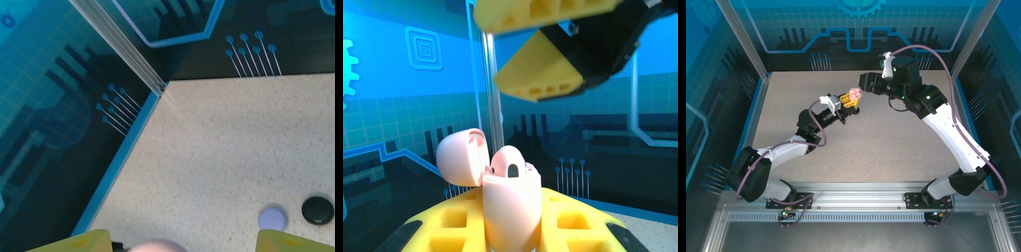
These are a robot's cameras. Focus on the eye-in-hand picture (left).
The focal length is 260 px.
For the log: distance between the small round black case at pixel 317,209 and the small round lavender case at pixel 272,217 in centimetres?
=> 7.4 centimetres
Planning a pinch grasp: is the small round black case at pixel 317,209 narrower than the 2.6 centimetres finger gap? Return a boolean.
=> false
